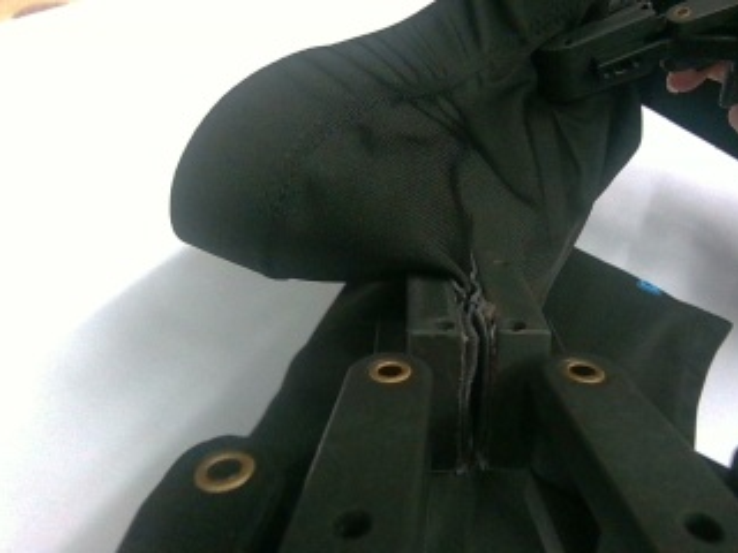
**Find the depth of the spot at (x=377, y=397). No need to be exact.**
Approx. 0.07 m.

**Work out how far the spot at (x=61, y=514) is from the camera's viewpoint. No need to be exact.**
Approx. 0.16 m.

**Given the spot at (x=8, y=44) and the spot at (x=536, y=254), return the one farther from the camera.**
The spot at (x=8, y=44).

